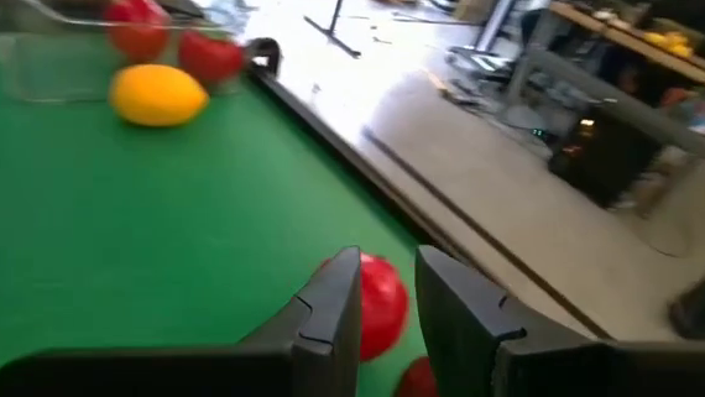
Operator: Distance, the red fruit near (380, 303) to point (296, 131)? In feet, please.
Robot: 0.9ft
Operator: depth check: point (497, 52) vs the red fruit near (380, 303), which is farther
Robot: point (497, 52)
Operator: please estimate depth for point (695, 61)
In feet, please.
Robot: 7.1ft
